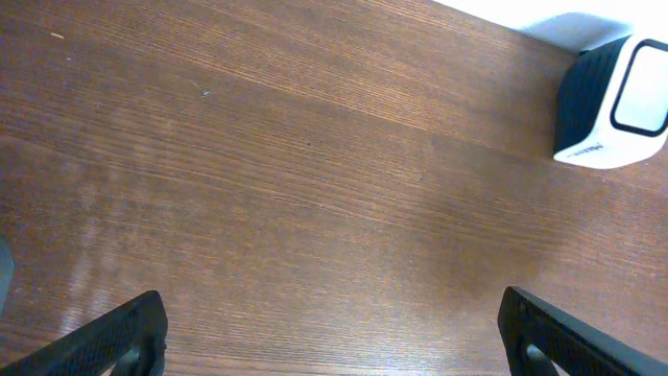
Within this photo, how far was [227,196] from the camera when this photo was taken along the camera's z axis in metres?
0.30

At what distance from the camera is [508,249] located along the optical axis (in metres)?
0.37

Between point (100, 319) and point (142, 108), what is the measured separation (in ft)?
0.89

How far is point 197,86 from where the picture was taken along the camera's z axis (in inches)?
12.16

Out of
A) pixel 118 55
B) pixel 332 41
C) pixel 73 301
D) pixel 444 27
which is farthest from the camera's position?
pixel 444 27

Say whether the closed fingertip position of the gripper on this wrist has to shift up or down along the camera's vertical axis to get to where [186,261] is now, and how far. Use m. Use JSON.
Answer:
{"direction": "down", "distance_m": 0.029}

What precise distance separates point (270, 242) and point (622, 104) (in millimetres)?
366

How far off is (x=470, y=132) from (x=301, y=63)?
195 mm

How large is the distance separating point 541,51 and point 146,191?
456 mm

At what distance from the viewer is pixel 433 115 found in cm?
36.1

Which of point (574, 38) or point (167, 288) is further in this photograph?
point (574, 38)

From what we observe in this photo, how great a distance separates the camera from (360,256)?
328mm

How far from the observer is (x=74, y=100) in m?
0.28

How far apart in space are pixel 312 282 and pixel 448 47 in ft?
0.95

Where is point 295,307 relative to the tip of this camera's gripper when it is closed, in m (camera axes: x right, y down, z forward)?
(-0.035, 0.075, 0.214)

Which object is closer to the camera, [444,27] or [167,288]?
[167,288]

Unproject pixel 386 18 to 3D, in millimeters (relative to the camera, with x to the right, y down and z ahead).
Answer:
(55, -181, 359)

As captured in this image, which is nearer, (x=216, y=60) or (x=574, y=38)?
(x=216, y=60)

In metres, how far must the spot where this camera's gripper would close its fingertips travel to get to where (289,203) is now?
0.23

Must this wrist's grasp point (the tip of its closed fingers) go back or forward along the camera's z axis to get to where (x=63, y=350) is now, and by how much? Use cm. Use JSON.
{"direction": "back", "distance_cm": 3.3}

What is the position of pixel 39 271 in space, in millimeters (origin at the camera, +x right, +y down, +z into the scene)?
(-235, 65, 266)

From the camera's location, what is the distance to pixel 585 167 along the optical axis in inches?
15.77

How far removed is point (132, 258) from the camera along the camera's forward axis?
0.926ft

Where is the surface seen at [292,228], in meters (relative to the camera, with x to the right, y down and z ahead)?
(-0.039, 0.037, 0.316)

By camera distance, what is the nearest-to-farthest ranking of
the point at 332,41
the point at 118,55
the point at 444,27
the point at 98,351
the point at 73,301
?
the point at 98,351
the point at 73,301
the point at 118,55
the point at 332,41
the point at 444,27

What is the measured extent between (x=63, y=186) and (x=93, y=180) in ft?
0.07

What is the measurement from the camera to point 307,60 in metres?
0.34
